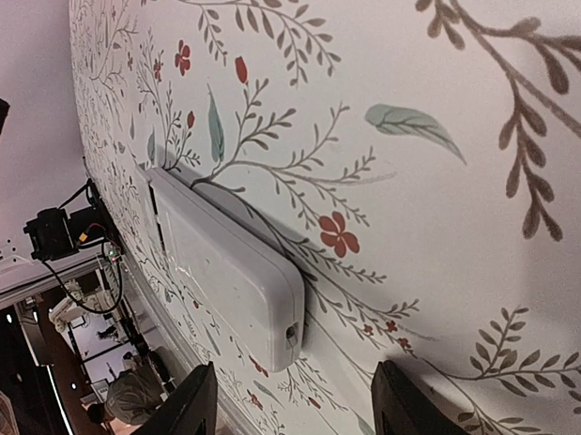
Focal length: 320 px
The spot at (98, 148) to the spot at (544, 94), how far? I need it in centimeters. Roughly 49.1 cm.
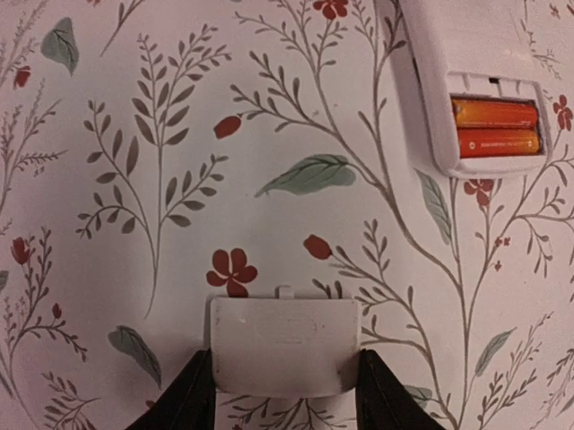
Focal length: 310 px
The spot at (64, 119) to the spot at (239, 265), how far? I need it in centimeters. Roughly 8.9 cm.
